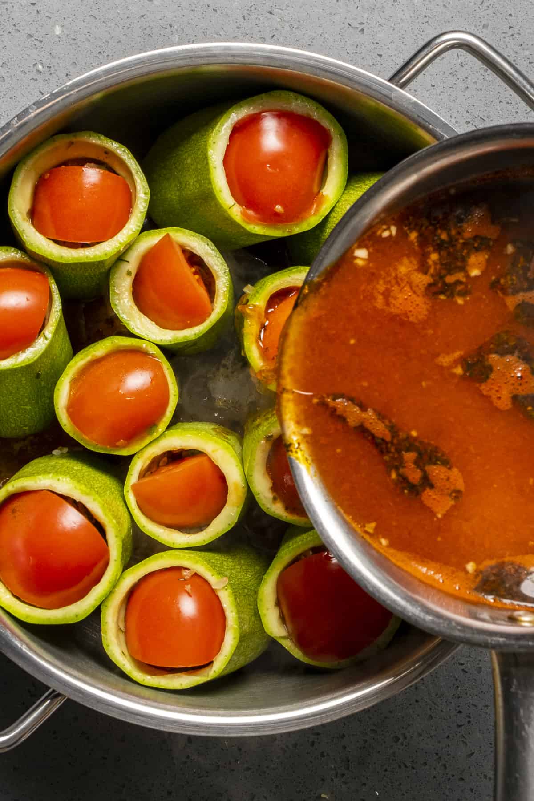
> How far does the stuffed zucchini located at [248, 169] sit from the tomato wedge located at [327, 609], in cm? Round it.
approx. 18 centimeters
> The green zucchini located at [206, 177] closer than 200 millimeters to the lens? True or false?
false
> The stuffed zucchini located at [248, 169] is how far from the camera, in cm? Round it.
approx. 47 centimeters
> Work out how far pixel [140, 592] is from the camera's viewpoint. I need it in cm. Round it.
approx. 48 centimeters
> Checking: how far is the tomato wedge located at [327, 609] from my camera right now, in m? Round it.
approx. 0.48 meters
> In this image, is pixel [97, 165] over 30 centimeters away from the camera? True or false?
true
